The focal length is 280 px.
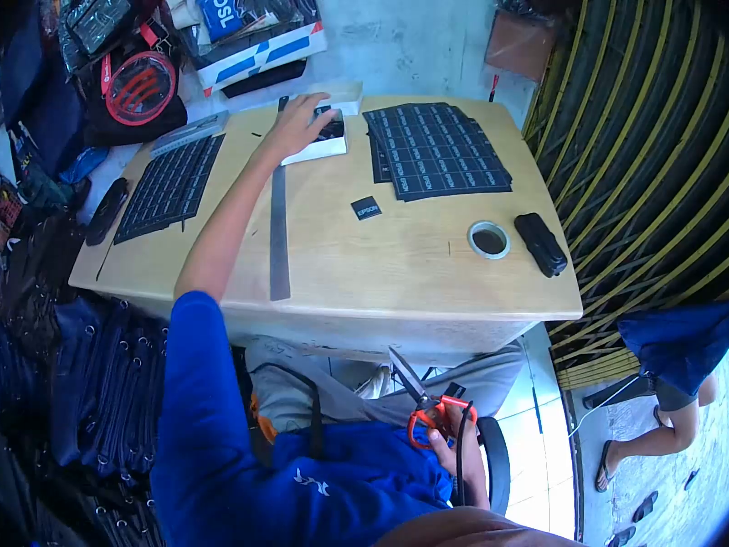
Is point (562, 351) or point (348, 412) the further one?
point (562, 351)

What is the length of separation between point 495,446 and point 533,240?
38.2 centimetres

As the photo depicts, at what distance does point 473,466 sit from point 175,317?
413 mm

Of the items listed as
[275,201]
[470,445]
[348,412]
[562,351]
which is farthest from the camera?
[562,351]

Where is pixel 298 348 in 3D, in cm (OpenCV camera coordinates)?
(-20.1, 22.7, 81.2)

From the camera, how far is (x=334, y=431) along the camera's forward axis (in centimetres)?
45.7

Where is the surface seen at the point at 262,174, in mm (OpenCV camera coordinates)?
(-137, -133, 343)

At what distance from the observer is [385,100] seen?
2.504 feet

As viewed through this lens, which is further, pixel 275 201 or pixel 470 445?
pixel 275 201

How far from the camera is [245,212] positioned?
330mm

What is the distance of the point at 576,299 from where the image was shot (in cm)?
32.7

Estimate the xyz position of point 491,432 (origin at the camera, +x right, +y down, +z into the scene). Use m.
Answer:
(0.246, 0.310, 0.440)

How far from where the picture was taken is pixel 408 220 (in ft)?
1.371

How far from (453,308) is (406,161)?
0.282 m

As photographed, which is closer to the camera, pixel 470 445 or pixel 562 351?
pixel 470 445

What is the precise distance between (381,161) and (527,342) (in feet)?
3.211

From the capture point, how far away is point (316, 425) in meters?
0.471

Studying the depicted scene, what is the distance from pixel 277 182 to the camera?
488mm

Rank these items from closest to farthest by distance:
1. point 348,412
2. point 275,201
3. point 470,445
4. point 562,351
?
point 470,445
point 275,201
point 348,412
point 562,351

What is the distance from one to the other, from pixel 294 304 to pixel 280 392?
12.14 inches

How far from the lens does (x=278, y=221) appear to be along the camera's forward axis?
1.440 feet

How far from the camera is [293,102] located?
363 millimetres

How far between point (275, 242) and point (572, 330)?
103.7 centimetres
